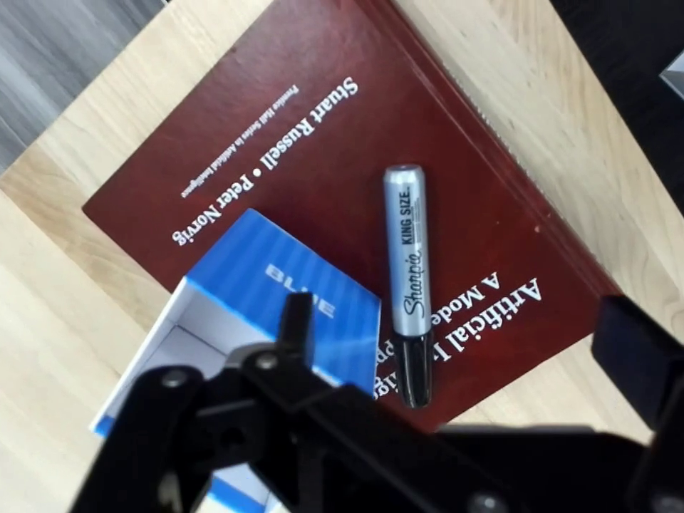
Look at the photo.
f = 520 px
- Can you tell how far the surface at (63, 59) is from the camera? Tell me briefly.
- I'd estimate 47.9in.
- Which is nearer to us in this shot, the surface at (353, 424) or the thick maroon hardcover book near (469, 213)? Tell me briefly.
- The surface at (353, 424) is closest.
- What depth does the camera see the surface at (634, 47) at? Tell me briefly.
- Looks like 42.0in.
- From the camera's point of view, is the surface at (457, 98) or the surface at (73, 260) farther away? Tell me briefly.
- The surface at (73, 260), it's more distant.
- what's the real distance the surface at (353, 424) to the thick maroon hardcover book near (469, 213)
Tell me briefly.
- My estimate is 7.9in.
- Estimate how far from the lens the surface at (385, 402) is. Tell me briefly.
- Around 12.7in.
